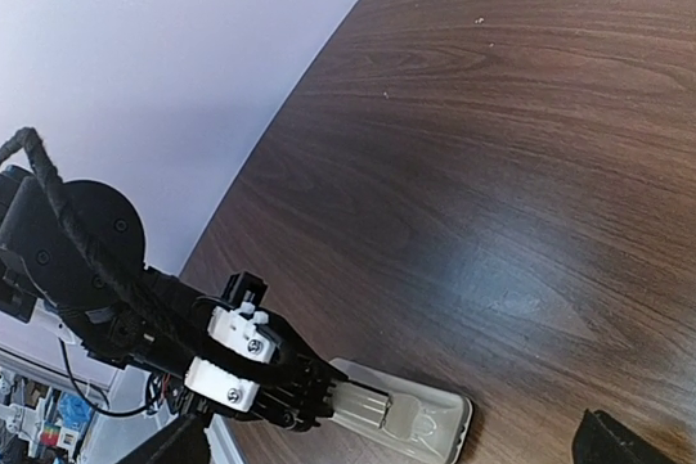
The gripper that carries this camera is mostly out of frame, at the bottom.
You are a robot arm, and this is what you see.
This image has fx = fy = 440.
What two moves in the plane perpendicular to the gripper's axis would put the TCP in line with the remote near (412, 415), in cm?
right: 1.5; down: 13.4
